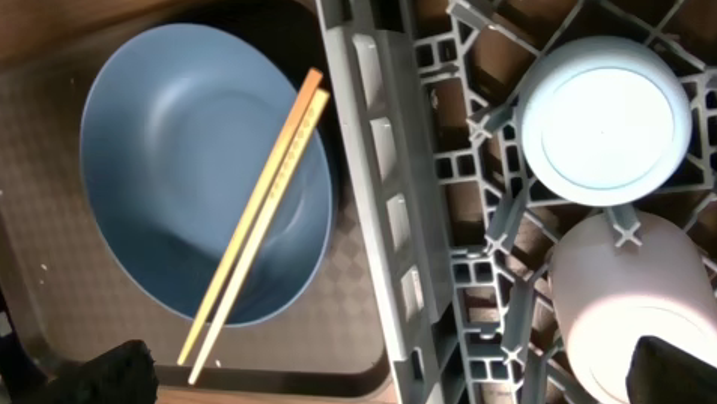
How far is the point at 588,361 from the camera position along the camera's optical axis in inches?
7.44

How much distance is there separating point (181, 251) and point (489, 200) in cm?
24.5

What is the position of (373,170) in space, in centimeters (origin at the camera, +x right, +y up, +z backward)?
(0.7, 1.4, -22.4)

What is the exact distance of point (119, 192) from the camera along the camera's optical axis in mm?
374

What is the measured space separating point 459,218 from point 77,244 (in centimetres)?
35.4

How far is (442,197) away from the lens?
0.983 feet

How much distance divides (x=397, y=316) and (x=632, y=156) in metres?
0.122

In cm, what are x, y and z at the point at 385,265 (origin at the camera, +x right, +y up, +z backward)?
(1.3, -2.9, -22.6)

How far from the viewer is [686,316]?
0.568 feet

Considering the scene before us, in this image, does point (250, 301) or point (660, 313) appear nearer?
point (660, 313)

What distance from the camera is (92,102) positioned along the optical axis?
33.7 cm

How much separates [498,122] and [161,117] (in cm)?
24.4

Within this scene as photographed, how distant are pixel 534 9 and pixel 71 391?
0.273 m

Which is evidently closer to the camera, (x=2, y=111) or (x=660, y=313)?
(x=660, y=313)

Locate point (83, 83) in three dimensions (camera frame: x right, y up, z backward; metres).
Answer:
(-0.225, 0.097, -0.407)

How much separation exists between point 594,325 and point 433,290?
100mm

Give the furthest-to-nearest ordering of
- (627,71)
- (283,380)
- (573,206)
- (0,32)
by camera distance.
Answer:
(0,32) > (283,380) > (573,206) > (627,71)

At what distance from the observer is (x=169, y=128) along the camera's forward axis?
37.0 cm

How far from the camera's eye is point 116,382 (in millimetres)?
84

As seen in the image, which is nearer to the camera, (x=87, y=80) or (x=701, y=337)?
(x=701, y=337)

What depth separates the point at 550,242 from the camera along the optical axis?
0.293m

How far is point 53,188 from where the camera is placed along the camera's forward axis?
451 mm

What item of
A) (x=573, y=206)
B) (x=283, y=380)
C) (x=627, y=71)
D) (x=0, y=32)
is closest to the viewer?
(x=627, y=71)
